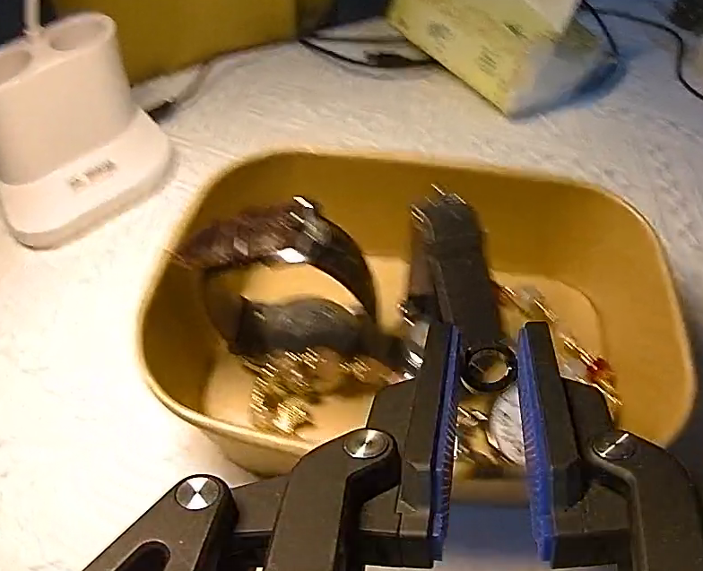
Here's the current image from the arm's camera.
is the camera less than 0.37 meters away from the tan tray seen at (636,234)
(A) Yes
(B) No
(A)
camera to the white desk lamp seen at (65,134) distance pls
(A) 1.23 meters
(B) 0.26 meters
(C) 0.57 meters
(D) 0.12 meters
(B)
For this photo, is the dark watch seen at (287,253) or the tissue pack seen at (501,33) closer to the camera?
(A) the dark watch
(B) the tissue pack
(A)
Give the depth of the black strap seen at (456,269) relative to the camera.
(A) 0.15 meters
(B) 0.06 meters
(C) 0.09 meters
(A)
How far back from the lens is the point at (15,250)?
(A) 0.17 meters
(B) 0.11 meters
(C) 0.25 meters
(C)
